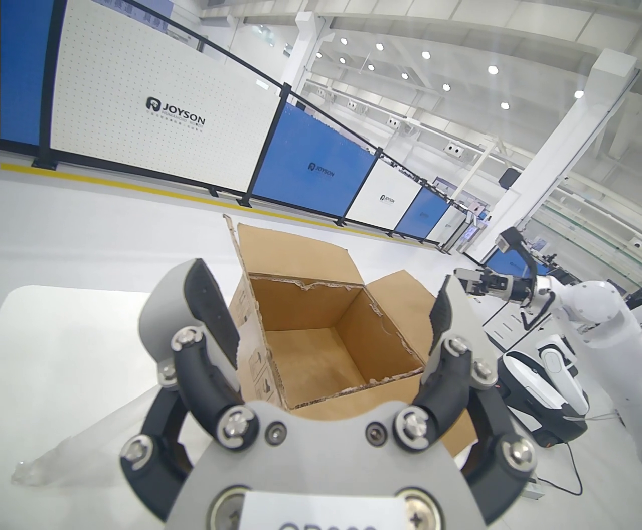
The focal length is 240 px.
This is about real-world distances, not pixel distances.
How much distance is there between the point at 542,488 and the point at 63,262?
2947 mm

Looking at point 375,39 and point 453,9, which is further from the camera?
point 375,39

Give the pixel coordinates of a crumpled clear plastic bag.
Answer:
(75, 452)

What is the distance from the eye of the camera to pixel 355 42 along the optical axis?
8124mm

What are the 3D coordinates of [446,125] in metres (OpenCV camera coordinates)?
(4.066, -4.738, 7.937)

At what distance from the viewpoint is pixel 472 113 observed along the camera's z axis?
24.469ft

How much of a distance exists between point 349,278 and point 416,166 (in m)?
9.307

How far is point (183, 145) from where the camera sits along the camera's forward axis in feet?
6.193

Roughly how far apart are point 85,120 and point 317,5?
32.818 feet

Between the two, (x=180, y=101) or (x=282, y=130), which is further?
(x=282, y=130)

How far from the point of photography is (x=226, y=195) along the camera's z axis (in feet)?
8.077

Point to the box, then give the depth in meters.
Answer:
[301, 306], 0.543 meters

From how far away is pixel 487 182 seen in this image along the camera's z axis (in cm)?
727.6

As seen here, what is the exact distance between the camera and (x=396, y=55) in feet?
25.609

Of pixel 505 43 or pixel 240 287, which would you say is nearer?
pixel 240 287

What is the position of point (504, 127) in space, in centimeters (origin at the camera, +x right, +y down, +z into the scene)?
(539.9, -420.3, 694.9)

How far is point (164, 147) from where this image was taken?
72.11 inches

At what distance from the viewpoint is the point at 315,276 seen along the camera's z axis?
1.699 feet

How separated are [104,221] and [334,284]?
1.617 m
